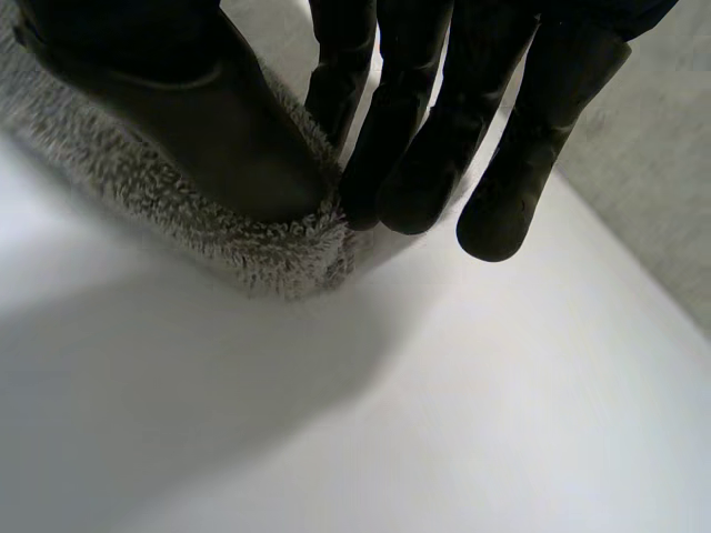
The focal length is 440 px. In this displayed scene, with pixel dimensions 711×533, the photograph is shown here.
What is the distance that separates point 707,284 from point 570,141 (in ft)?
0.80

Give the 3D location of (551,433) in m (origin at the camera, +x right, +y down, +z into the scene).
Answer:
(0.093, 0.079, 0.202)

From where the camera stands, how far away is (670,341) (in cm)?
41.7

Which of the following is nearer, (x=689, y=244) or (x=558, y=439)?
(x=558, y=439)

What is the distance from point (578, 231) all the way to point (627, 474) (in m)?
0.33

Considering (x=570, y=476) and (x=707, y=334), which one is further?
(x=707, y=334)

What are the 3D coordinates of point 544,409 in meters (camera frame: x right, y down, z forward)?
(0.093, 0.071, 0.210)

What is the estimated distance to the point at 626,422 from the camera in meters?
0.25

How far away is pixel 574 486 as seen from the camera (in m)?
0.19

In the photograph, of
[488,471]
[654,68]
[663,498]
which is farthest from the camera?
[654,68]

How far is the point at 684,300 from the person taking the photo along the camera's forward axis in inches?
21.63

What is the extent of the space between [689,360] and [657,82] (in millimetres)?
329

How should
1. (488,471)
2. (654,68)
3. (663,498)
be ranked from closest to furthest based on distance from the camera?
(488,471) → (663,498) → (654,68)

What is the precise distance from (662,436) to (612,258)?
282 millimetres

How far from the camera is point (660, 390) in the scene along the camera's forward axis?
0.31 metres

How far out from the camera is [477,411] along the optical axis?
182 mm

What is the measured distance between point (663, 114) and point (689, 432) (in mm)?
398

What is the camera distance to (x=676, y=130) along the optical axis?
51.8cm

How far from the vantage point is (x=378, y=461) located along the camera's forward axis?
146mm

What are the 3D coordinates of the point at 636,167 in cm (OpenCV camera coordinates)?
(36.1, -12.1, 55.0)

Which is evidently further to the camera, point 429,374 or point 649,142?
point 649,142

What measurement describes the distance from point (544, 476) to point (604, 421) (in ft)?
0.25

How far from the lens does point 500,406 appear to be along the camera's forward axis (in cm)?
19.2
